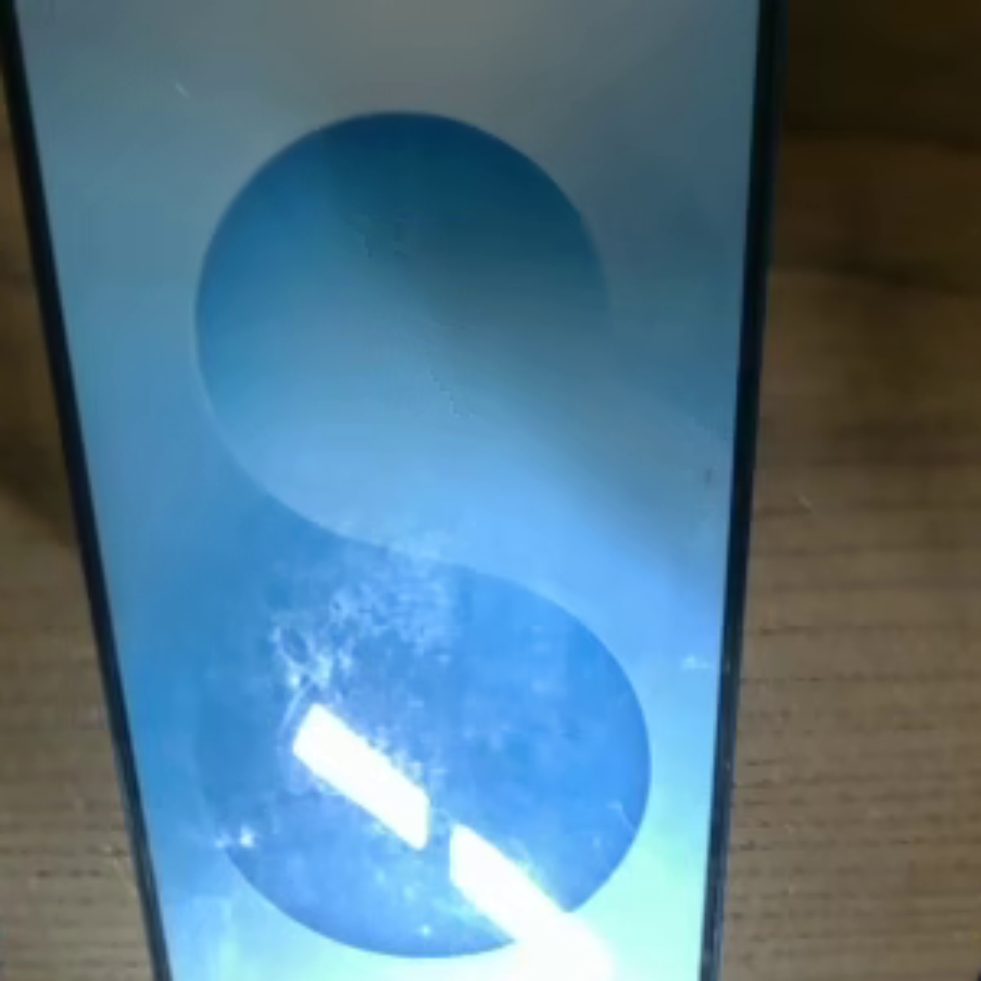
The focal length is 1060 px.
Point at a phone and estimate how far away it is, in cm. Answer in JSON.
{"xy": [399, 206], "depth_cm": 10.4}
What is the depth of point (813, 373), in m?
0.122
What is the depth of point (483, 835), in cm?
13.2
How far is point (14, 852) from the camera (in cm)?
14.2
